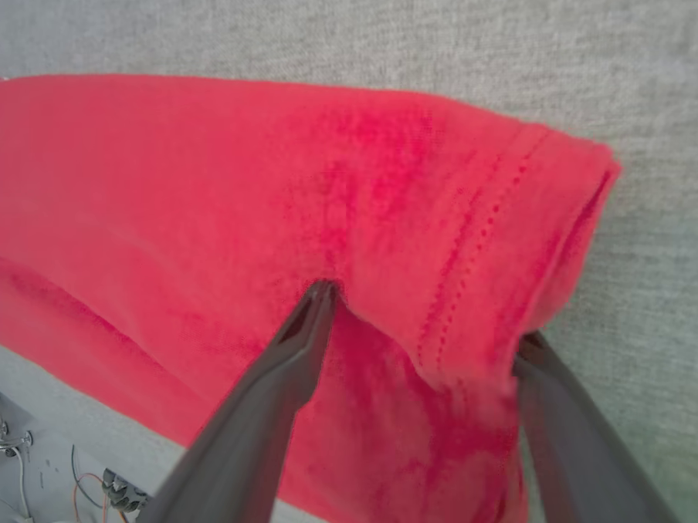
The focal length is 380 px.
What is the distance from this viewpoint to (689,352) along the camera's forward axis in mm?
71

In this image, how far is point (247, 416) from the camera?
0.069 metres

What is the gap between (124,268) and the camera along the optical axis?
0.168 m

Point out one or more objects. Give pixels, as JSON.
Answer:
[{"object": "stitched hem", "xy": [472, 235]}]

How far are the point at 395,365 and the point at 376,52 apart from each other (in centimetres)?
8.4

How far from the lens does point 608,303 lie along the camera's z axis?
78 mm

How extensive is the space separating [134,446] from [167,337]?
0.325 feet

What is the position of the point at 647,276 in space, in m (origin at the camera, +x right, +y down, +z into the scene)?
(0.063, 0.003, 0.073)

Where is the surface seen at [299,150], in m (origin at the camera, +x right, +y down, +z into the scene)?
(-0.014, -0.031, 0.110)

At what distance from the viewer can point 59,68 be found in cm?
18.2

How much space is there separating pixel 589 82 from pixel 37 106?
23.1 cm

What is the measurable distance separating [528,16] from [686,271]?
0.064 metres

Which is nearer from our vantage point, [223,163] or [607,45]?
[607,45]

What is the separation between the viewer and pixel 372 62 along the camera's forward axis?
0.322ft

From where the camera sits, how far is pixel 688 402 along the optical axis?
72 mm

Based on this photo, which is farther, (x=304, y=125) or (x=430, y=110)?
(x=304, y=125)

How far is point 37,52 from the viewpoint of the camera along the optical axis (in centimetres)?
19.3

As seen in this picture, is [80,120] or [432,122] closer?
[432,122]
